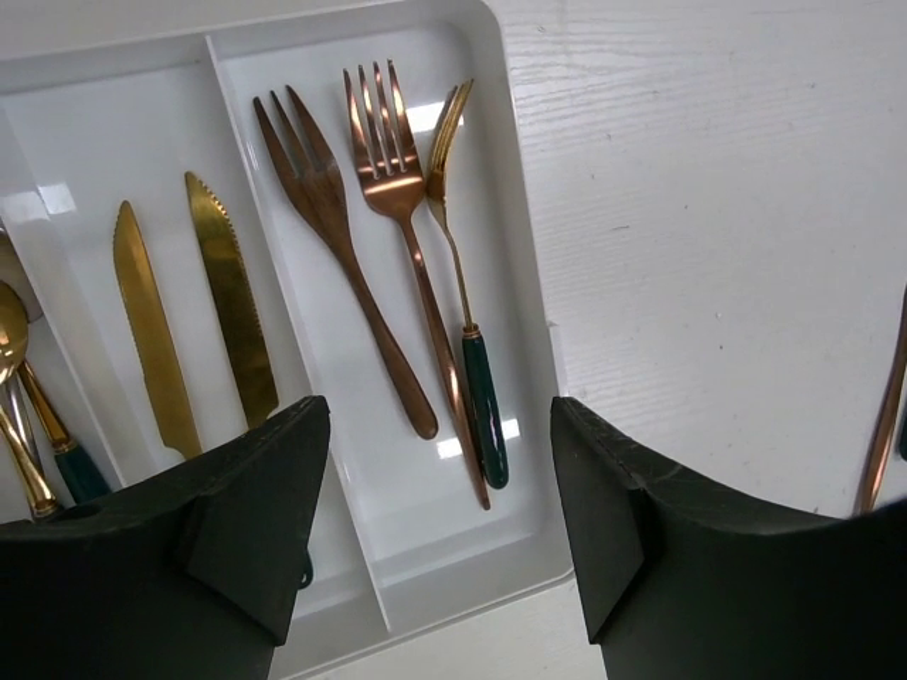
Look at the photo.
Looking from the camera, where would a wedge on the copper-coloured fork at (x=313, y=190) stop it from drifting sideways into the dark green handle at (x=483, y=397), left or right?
right

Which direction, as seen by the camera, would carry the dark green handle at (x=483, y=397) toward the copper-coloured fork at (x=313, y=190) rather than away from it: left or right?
left

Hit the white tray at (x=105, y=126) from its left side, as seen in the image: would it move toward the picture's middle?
yes

